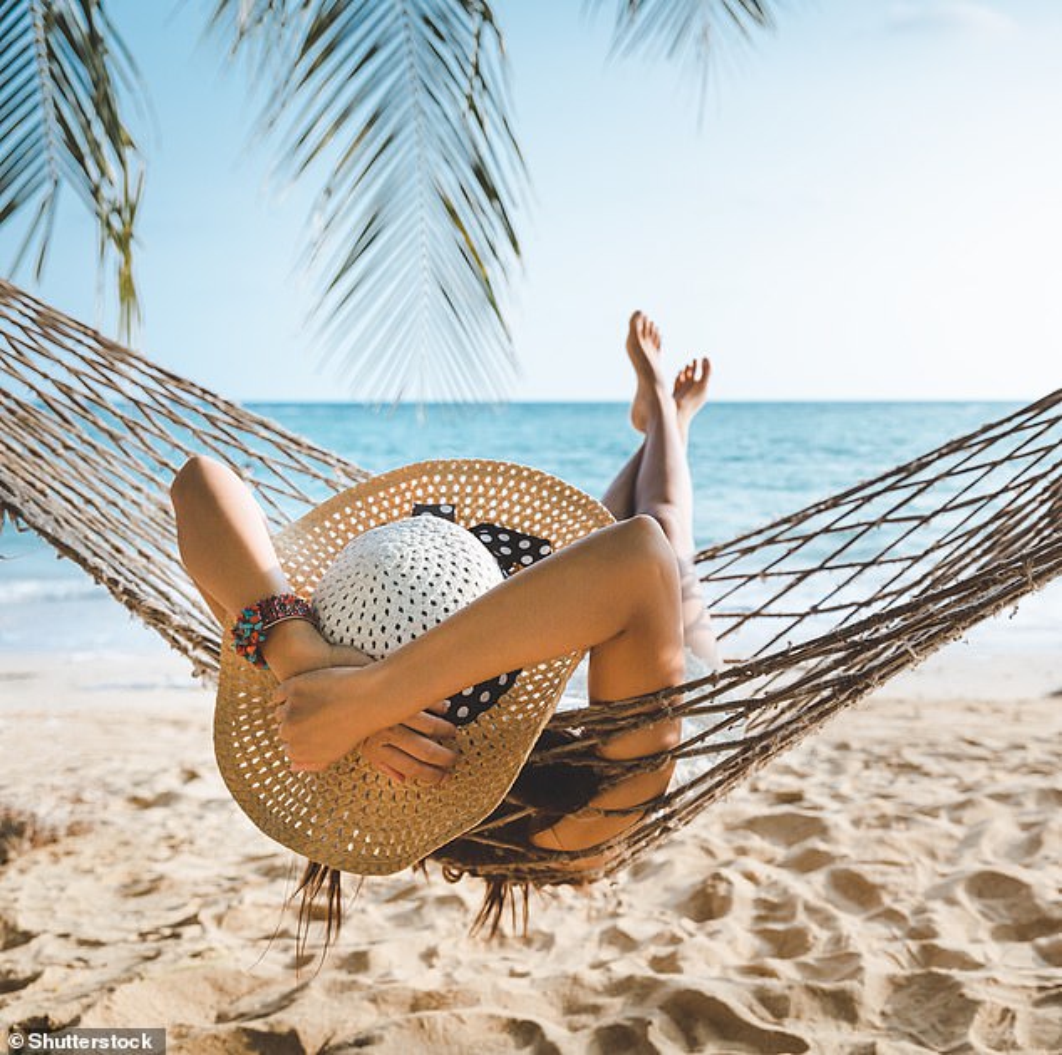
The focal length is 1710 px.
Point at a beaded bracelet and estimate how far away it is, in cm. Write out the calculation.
Location: (267, 620)
Endpoints: (233, 648), (302, 598)
Apparent size = √((302 - 233)² + (648 - 598)²) = 85 px
Real size ≈ 7.7 cm
Distance from the camera = focal length × real size / apparent size = 1710 × 7.7 / 85 = 154.9 cm
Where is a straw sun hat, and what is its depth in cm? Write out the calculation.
Location: (379, 610)
Endpoints: (312, 858), (489, 463)
Apparent size = √((489 - 312)² + (858 - 463)²) = 433 px
Real size ≈ 40.0 cm
Distance from the camera = focal length × real size / apparent size = 1710 × 40.0 / 433 = 158.0 cm
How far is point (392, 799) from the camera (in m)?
1.545
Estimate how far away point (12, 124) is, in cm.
174.0
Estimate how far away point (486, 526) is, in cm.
176.2
